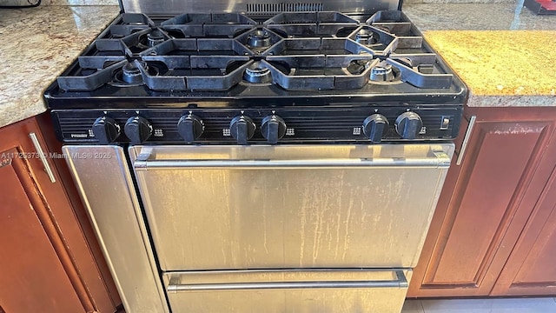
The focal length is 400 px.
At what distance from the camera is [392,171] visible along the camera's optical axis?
100cm

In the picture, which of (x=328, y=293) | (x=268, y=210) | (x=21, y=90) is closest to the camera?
(x=21, y=90)

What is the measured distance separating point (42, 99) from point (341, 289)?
0.98m

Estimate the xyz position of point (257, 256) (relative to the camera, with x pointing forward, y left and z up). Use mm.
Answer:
(1182, 60, -296)

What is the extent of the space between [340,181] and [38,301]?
2.97 ft

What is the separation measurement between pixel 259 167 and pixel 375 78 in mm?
351

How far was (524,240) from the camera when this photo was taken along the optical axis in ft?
4.08

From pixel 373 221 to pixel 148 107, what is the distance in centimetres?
66

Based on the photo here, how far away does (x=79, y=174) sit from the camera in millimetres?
1002

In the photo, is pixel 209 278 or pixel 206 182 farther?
pixel 209 278

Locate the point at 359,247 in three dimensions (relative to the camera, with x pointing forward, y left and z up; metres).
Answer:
(1.16, -0.24, -0.26)

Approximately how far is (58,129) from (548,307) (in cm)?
175

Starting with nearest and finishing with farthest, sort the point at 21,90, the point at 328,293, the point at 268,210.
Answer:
the point at 21,90 → the point at 268,210 → the point at 328,293

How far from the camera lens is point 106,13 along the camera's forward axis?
137cm

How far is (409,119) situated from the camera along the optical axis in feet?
2.96

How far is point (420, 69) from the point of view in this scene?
987 millimetres

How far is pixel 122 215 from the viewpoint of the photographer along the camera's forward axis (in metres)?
1.08

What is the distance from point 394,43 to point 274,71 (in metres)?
0.35

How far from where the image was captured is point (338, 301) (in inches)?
51.4

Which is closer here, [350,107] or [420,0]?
[350,107]

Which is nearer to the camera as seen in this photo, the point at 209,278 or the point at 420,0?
the point at 209,278

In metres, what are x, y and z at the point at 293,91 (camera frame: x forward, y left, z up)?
(0.91, -0.03, 0.15)

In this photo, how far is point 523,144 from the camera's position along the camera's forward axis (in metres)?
1.03
